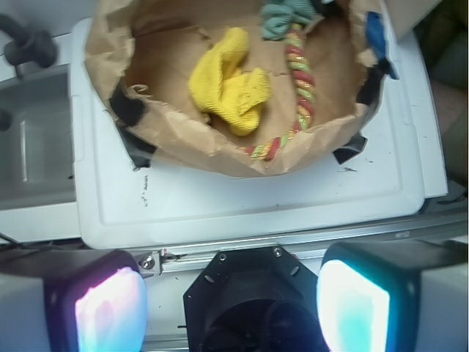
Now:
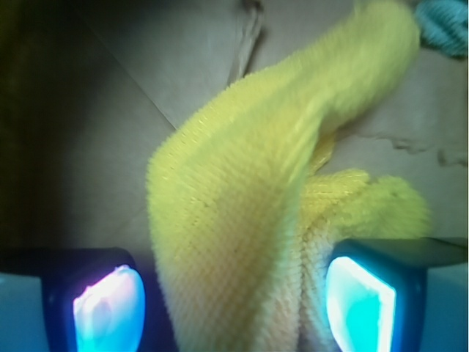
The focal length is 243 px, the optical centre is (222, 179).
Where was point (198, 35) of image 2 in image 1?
[189, 49]
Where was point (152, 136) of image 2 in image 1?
[180, 83]
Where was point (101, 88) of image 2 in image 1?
[159, 71]
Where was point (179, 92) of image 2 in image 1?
[186, 68]
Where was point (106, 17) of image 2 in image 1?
[155, 47]
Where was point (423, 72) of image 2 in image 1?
[265, 48]
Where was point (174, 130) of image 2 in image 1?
[187, 80]
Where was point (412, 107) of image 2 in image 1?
[262, 60]
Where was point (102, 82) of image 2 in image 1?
[159, 69]
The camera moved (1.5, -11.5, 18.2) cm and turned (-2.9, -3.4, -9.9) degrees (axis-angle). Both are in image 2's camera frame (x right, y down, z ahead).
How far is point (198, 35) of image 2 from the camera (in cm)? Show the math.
Same point in image 1: (189, 49)
Lens distortion: small
Corrected for the turn = (189, 49) rotated by (2.9, 3.4, 9.9) degrees = (227, 31)
Parallax in x = 227 − 198 = 29 px
Pixels from centre = 227 − 222 = 5 px
Depth = (focal length × move right − pixels from centre × move ahead) / parallax = (243 × 1.5 − 5 × 18.2) / 29 = (364.5 − 91) / 29 = 273.5 / 29 = 9.4 cm
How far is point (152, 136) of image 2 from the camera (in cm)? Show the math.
Same point in image 1: (180, 83)
Lens distortion: small
Corrected for the turn = (180, 83) rotated by (2.9, 3.4, 9.9) degrees = (212, 65)
Parallax in y = 65 − 136 = -71 px
Pixels from centre = 65 − 179 = -114 px
Depth = (focal length × move down − pixels from centre × move ahead) / parallax = (243 × (-11.5) − (-114) × 18.2) / (-71) = (-2794.5 − (-2074.8)) / (-71) = -719.7 / (-71) = 10.1 cm
